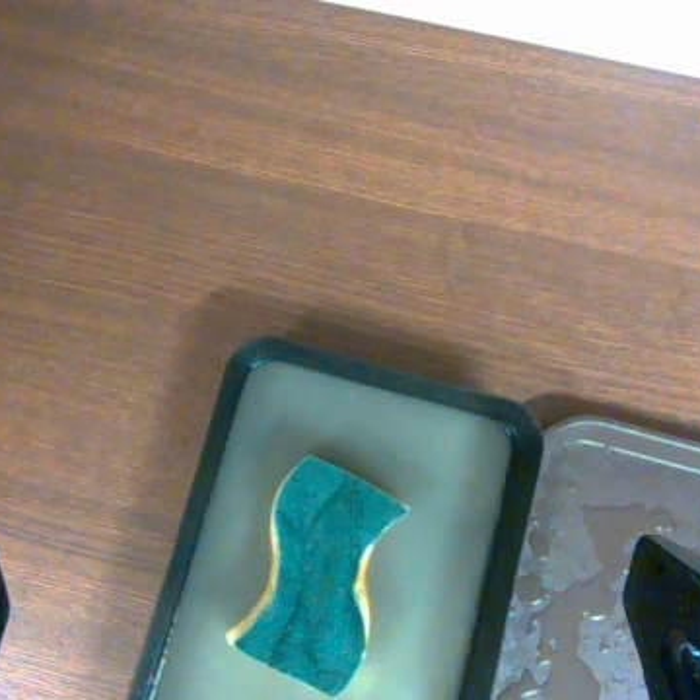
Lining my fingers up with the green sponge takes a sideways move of 0.9 cm to the left.
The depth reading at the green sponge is 34.8 cm.
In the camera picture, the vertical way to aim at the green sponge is down.
